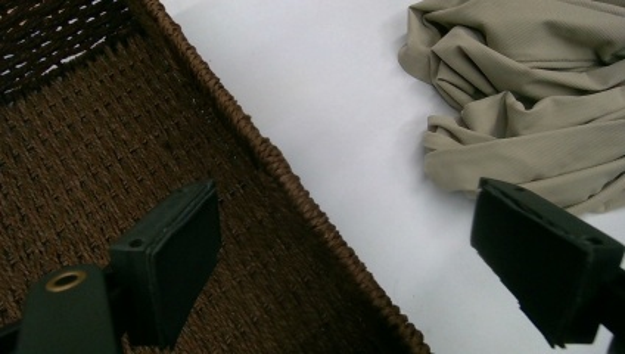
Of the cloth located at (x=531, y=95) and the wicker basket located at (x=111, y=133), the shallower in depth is the cloth.
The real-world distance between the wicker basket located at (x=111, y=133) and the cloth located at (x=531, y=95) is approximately 31.0 cm.
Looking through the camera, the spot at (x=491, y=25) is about 22.0 cm away.
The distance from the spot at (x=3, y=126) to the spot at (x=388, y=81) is 31.5 cm.
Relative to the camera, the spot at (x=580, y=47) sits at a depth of 21.2 cm.
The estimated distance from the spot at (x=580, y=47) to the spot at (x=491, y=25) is 5.8 cm.
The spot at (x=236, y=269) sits 21.5 cm from the camera.
